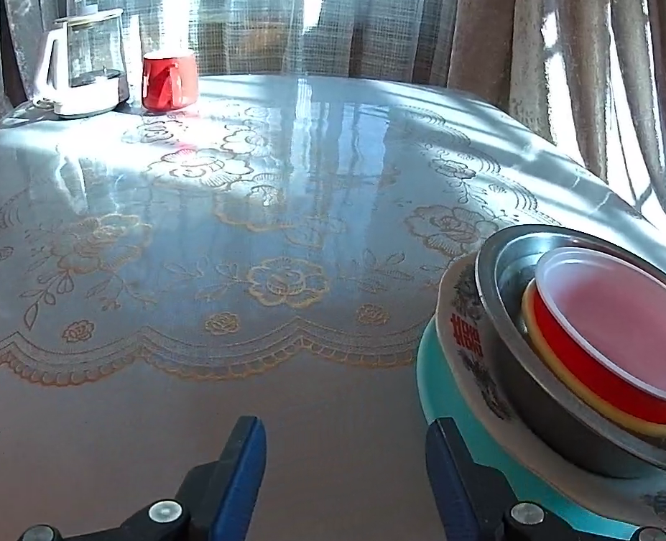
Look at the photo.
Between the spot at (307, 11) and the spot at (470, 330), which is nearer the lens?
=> spot at (470, 330)
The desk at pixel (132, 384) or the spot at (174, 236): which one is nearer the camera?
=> desk at pixel (132, 384)
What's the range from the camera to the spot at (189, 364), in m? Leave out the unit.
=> 0.230
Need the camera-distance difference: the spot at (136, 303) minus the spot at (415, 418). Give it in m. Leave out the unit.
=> 0.051
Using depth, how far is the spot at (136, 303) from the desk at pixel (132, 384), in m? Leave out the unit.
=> 0.068
